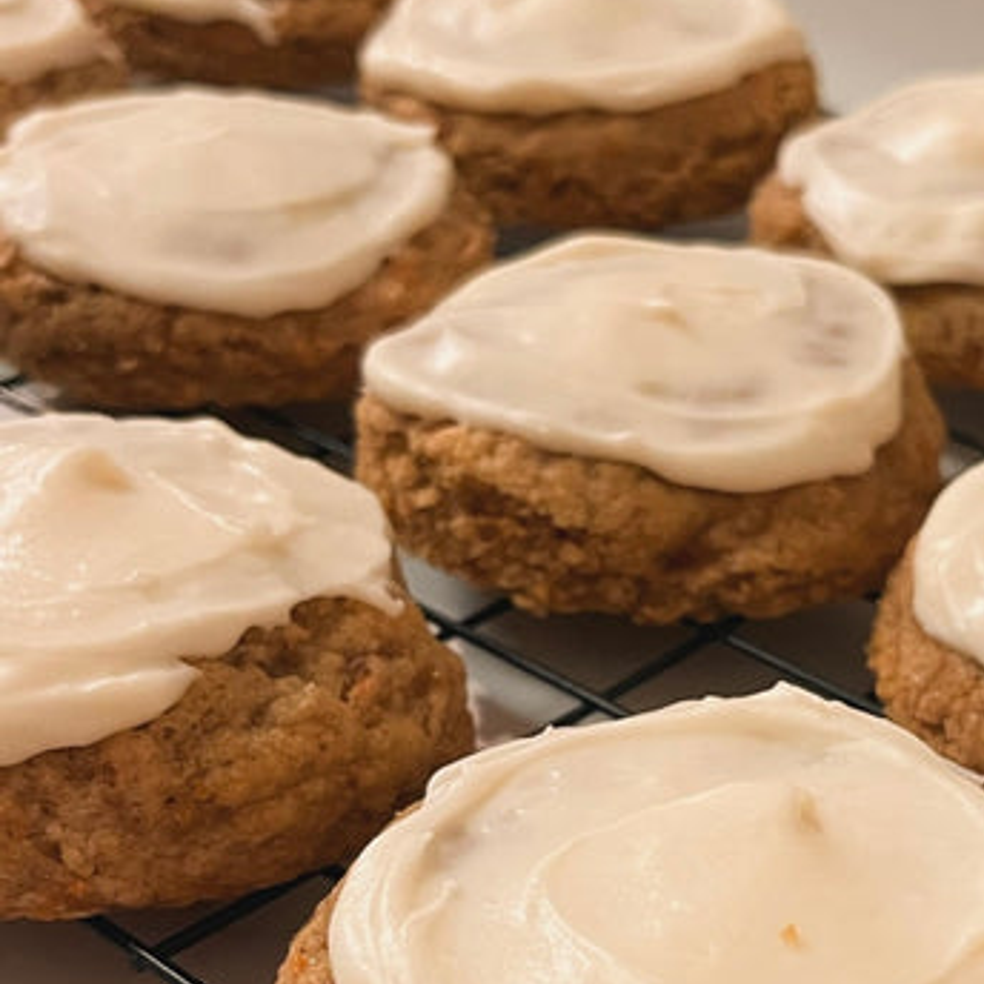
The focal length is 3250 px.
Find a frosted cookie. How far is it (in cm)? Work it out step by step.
Location: (653, 433)
Edge pixels: (361, 427), (939, 439)
Size in pixels = √((939 − 361)² + (439 − 427)²) = 578 px
Physical size ≈ 6.4 cm
Depth = focal length × physical size / size in pixels = 3250 × 6.4 / 578 = 36.0 cm
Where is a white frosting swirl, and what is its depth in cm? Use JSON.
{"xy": [713, 962], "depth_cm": 27.8}
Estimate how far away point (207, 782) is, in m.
0.316
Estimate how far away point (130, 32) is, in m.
0.473
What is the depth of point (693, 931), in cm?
28.0
